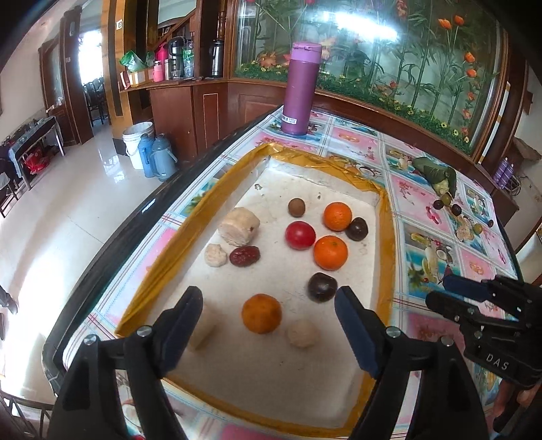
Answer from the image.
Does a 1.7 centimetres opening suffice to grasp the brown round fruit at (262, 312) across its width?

No.

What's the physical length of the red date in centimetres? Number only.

2.9

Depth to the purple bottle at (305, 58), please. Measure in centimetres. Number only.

29.5

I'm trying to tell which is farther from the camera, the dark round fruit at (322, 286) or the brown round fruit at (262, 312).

dark round fruit

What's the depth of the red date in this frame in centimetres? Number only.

19.3

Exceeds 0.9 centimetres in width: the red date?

Yes.

